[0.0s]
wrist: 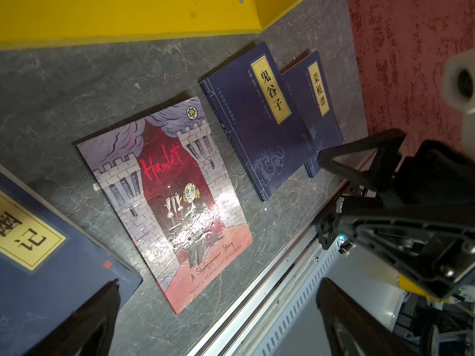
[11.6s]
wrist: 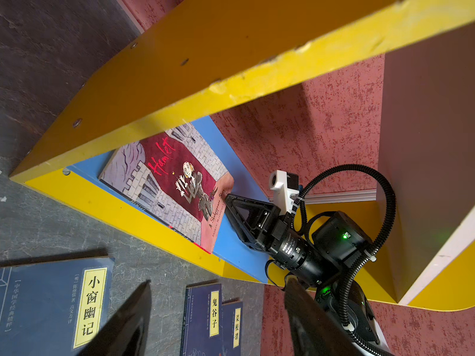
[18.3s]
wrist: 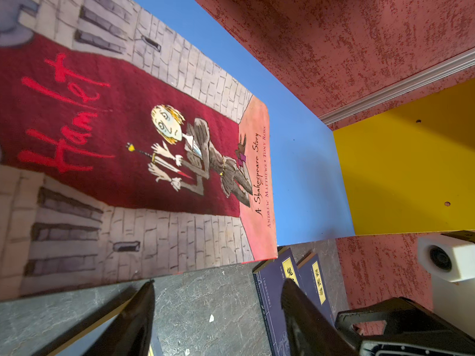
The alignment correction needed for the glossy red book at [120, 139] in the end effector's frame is 5 centimetres to the left and 6 centimetres up.
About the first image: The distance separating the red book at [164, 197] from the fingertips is 14 centimetres.
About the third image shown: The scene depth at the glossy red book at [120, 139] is 10 centimetres.
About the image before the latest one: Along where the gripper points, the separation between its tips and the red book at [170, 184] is 16 centimetres.
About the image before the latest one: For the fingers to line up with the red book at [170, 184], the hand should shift 6 centimetres to the left.
